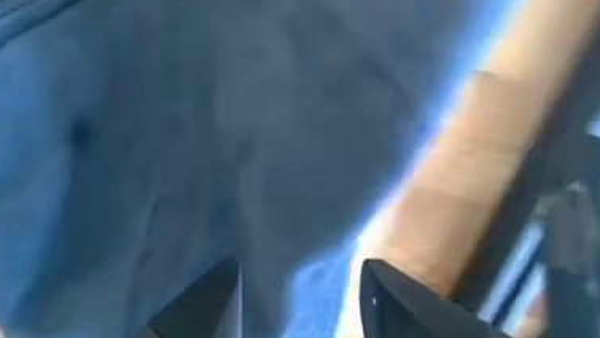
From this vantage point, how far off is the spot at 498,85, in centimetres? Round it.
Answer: 18 centimetres.
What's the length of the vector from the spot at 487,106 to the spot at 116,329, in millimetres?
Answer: 140 millimetres.
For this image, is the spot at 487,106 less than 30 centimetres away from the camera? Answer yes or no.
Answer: Yes.
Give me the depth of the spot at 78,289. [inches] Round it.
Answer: 6 inches.
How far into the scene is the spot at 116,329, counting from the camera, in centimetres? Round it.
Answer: 14 centimetres.
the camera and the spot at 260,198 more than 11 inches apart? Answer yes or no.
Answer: No.
